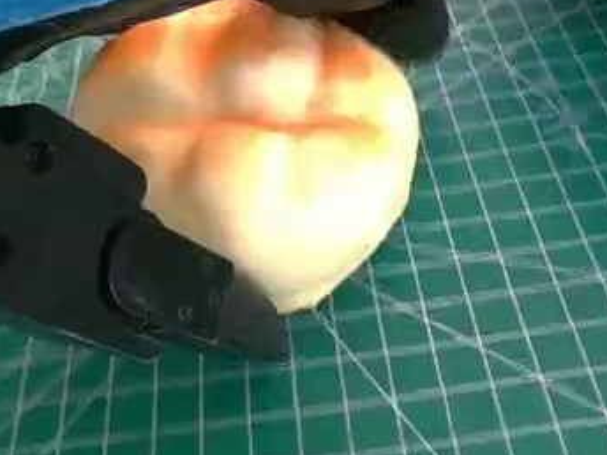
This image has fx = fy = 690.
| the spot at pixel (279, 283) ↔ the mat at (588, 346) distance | 6.5cm |
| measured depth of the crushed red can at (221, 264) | Not in the image |
